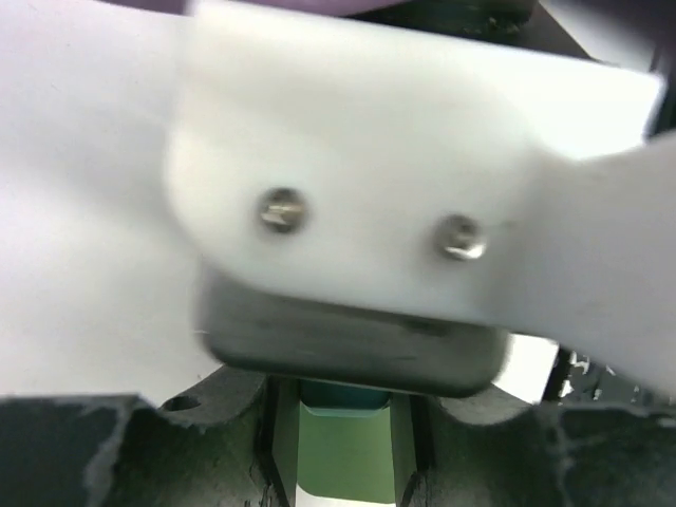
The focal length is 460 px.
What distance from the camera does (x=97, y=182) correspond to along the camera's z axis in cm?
22.4

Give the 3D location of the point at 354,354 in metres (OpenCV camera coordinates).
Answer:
(0.002, 0.013, 0.061)

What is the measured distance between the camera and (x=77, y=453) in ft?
0.108

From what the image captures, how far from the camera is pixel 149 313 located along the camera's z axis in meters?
0.210

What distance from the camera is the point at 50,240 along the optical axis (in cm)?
21.3

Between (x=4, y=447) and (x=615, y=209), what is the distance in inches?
2.26

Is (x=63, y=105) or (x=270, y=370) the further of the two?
(x=63, y=105)

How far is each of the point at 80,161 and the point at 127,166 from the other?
2.2 cm

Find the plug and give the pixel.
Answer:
(348,399)

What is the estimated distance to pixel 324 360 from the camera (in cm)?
6.2

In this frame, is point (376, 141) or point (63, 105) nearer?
point (376, 141)

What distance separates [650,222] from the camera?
0.144 feet

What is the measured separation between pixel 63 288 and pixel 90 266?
0.047ft

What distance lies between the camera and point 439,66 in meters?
0.047

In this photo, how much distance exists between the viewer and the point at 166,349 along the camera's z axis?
0.206m

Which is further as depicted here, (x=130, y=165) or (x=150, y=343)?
(x=130, y=165)

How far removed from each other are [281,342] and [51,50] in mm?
258

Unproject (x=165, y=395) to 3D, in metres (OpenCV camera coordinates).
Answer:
(-0.075, 0.062, 0.201)
